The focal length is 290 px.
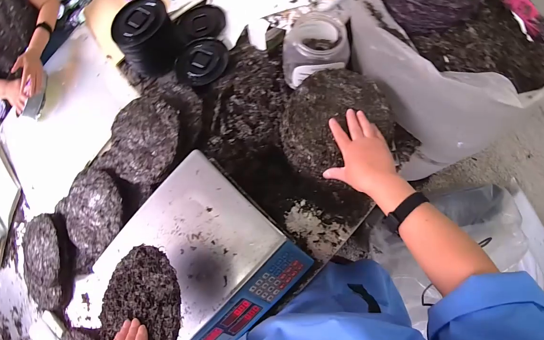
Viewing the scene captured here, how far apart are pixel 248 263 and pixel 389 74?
467 mm

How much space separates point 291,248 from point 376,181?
19.6cm

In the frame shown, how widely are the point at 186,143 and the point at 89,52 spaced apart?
21.73 inches

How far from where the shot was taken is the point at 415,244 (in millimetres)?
343

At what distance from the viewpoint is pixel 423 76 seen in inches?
18.18

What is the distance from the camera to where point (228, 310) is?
48.9 centimetres

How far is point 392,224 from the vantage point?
15.03 inches

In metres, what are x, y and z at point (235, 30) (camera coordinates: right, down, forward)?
(-0.110, -0.373, 0.725)

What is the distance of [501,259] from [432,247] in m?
0.90

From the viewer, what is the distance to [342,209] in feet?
2.20

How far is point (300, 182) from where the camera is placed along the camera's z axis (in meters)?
0.68

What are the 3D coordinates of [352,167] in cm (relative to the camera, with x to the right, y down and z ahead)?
(13.1, -0.3, 46.7)

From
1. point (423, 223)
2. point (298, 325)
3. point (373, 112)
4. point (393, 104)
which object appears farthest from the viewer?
point (393, 104)

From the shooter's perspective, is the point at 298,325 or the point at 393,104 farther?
the point at 393,104

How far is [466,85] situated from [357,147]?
0.23 meters

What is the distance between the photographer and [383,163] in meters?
0.43

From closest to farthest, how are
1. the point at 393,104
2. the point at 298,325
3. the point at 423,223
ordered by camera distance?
the point at 298,325 < the point at 423,223 < the point at 393,104

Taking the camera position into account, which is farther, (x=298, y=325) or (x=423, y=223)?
(x=423, y=223)

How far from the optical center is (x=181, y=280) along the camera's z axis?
0.48 m

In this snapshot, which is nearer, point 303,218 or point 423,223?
point 423,223

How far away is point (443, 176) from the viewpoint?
1306mm

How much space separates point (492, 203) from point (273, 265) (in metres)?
1.08

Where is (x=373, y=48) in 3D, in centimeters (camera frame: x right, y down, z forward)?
(20.0, -24.6, 52.8)
